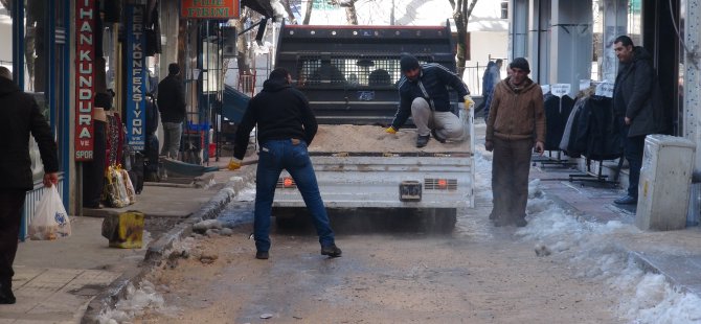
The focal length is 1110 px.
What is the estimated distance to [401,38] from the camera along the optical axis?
14.9 m

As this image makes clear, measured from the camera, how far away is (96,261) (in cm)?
998

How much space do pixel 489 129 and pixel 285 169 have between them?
2900 mm

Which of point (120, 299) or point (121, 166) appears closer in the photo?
point (120, 299)

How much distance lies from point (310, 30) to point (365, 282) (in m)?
6.13

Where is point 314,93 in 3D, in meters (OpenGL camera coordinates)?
(-0.48, 0.90, -14.66)

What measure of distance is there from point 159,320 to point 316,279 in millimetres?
2010

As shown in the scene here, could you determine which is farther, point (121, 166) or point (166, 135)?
point (166, 135)

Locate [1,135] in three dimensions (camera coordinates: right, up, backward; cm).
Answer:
(-243, 19, -774)

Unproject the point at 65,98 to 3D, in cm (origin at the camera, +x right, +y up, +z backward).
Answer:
(-335, 74, -1309)

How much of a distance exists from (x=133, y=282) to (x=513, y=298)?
119 inches

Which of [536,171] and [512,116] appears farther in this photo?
[536,171]

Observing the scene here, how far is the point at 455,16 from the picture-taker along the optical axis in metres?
38.2

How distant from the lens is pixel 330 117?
1433cm

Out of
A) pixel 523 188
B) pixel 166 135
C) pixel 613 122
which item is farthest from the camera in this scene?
pixel 166 135

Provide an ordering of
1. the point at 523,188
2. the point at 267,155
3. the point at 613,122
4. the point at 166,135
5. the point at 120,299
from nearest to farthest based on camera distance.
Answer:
the point at 120,299, the point at 267,155, the point at 523,188, the point at 613,122, the point at 166,135

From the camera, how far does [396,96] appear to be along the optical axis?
48.1 ft

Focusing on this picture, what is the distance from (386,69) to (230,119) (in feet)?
36.3

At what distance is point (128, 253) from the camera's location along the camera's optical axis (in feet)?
34.5

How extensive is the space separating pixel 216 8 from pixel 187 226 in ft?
29.2

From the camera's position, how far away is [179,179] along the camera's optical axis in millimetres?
18375

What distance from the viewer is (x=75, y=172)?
529 inches

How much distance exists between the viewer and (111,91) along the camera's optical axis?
15023 millimetres
